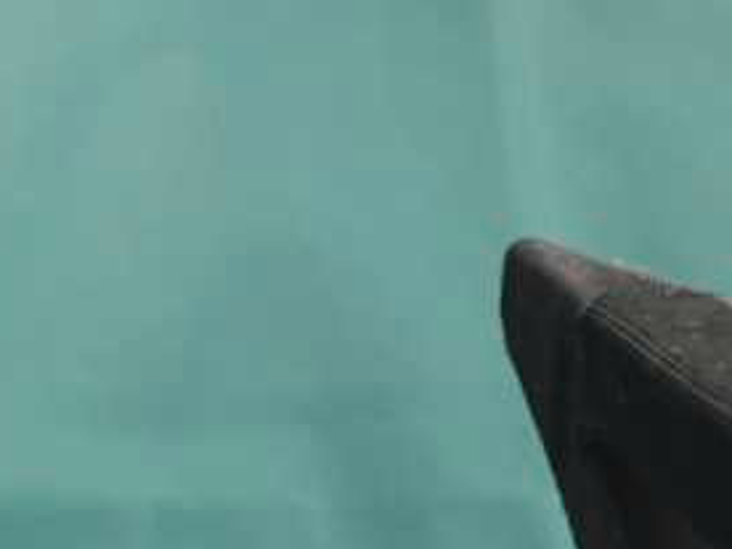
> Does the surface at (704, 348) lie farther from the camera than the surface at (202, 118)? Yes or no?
No.
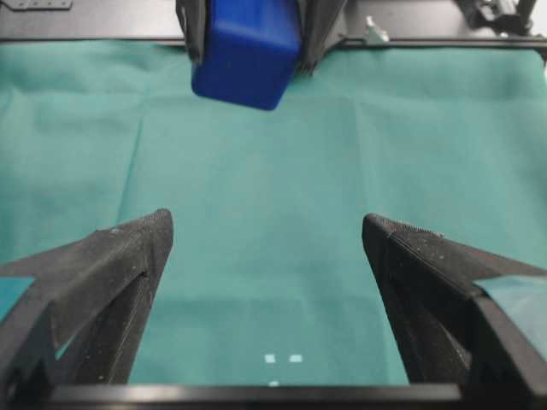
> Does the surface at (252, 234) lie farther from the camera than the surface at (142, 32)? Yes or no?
No.
